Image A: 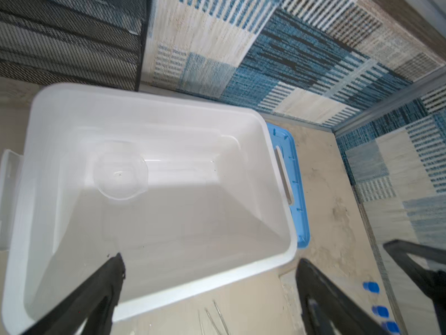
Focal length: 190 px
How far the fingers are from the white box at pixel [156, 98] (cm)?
23.5 cm

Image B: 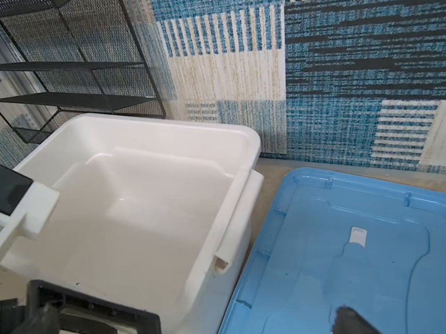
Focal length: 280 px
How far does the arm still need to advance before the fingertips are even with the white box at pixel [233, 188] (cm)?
17.5 cm

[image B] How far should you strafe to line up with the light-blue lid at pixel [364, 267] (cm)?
21.7 cm to the right

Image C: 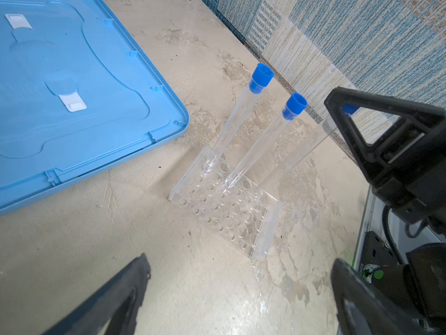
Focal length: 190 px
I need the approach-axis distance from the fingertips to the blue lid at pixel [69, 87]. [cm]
19.5 cm

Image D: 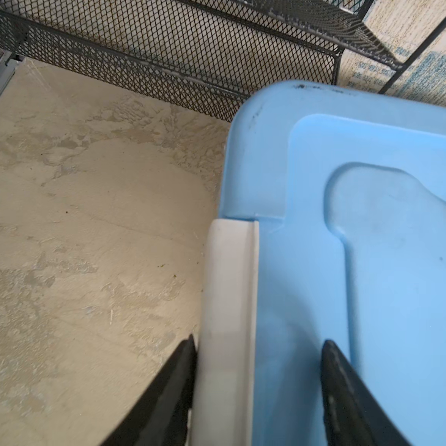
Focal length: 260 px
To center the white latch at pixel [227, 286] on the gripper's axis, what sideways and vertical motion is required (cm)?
1.0 cm to the left, then 2.5 cm up

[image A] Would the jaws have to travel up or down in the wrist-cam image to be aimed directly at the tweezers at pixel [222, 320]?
down

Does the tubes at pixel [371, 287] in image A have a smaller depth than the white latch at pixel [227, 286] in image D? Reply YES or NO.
NO

